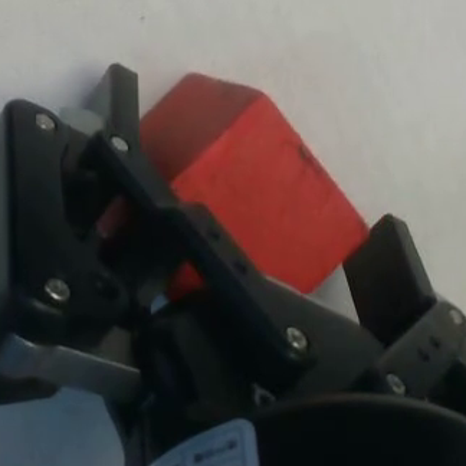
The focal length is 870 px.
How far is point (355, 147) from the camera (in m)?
0.265
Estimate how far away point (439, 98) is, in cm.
26.9
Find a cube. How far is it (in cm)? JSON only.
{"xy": [255, 177], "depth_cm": 20.5}
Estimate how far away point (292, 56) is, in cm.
24.9
